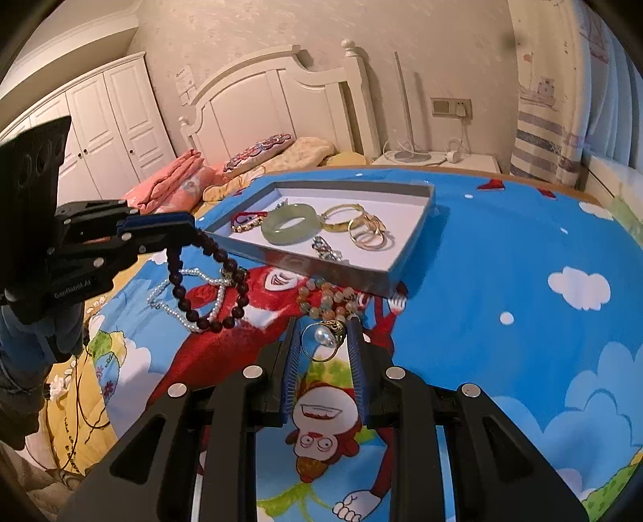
<question>So how far away from us is the blanket near [522, 281] in this picture (centimetres)?</question>
<answer>17.4 centimetres.</answer>
<question>So how far away from us is the surface at [291, 152] in this picture (centimetres)?</question>
<answer>102.1 centimetres.</answer>
<question>So how far away from us is the surface at [344, 445] in this picture (centimetres)?</question>
<answer>12.4 centimetres.</answer>
<question>So how far away from us is the surface at [425, 374] in this picture (centimetres)?</question>
<answer>14.6 centimetres.</answer>
